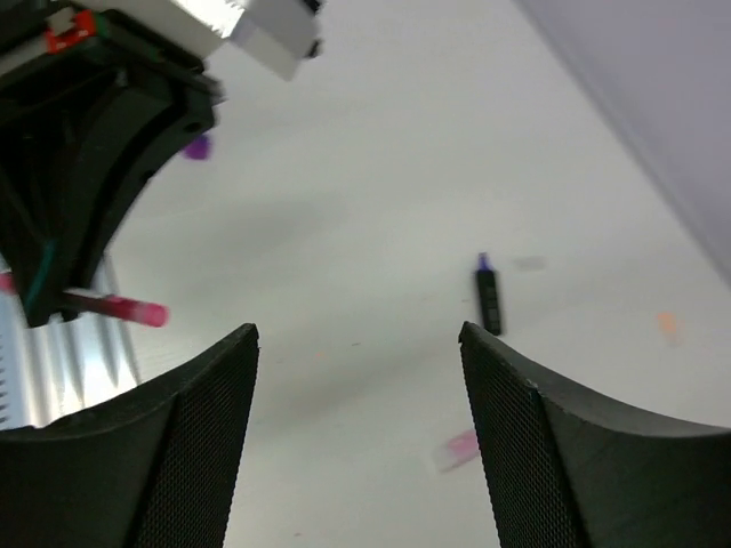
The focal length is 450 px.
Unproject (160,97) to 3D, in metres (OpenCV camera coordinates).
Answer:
(-0.075, -0.066, 0.163)

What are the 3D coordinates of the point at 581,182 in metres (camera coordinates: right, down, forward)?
(0.302, -0.128, 0.612)

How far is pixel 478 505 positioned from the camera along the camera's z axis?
1.368 ft

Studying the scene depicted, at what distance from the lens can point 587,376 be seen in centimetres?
49.1

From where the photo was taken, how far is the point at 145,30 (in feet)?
0.52

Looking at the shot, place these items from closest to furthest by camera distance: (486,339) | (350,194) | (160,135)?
(486,339) < (160,135) < (350,194)

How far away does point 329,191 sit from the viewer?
53.7 cm

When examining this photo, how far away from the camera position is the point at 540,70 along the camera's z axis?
0.70 meters

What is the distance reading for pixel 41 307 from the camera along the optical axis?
7.55 inches

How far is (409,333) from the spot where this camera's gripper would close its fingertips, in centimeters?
33.5

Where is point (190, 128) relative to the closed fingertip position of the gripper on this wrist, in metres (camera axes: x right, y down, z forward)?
(-0.073, -0.084, 0.042)

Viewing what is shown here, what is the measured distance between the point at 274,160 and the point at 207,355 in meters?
0.46

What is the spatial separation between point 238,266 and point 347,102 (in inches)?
11.04

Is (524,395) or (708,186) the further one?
(708,186)

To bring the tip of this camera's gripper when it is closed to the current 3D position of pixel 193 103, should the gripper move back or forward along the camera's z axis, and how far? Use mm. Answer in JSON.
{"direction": "forward", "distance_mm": 31}

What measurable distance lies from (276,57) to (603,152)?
632mm

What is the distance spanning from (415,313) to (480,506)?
0.20m

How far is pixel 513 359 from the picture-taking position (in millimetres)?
112

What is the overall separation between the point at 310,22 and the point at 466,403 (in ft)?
1.29

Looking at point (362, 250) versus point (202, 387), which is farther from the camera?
point (362, 250)

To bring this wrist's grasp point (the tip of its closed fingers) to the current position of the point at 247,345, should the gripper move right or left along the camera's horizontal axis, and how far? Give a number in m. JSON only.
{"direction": "left", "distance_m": 0.033}

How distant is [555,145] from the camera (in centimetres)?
63.4

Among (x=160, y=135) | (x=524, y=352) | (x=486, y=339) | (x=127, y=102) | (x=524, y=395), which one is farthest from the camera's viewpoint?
(x=524, y=352)

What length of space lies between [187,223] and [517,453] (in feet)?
1.52

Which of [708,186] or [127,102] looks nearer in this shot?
[127,102]

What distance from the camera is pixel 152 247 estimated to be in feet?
1.55

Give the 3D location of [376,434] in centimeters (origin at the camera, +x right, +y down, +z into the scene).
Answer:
(1.3, 15.3, 42.9)
